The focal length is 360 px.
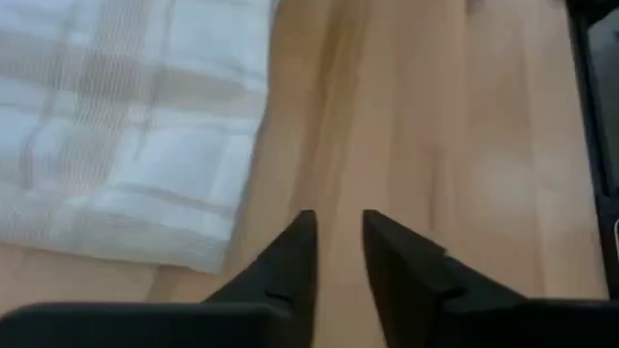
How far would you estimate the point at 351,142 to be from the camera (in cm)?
17.7

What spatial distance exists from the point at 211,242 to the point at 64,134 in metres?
0.071

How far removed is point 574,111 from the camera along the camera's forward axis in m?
0.235

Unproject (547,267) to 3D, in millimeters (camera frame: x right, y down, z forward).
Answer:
(125, 49, 188)

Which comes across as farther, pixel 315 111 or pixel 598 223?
pixel 598 223

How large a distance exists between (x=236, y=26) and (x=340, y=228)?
4.36 inches

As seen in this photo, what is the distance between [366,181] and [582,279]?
131 millimetres

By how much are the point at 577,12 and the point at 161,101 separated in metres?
0.312

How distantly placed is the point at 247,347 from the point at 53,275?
12.2cm

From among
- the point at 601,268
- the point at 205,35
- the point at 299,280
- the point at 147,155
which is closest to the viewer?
the point at 299,280

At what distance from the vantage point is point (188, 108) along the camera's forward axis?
155 millimetres

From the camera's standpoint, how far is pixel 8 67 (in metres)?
0.138

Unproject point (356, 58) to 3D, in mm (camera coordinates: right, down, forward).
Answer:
(26, -63, 195)

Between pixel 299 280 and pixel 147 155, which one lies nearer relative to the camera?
pixel 299 280

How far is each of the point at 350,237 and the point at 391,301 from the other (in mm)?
81

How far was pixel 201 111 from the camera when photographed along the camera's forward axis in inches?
6.15

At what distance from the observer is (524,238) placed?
7.46 inches

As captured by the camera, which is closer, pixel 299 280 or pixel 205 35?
pixel 299 280

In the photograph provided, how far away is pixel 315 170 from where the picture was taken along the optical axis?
0.166m

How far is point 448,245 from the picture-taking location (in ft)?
0.572

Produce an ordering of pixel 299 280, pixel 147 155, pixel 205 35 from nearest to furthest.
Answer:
1. pixel 299 280
2. pixel 147 155
3. pixel 205 35

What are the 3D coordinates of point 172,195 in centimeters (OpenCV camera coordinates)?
(-5.4, 0.8, 14.1)

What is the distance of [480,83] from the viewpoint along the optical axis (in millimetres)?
218
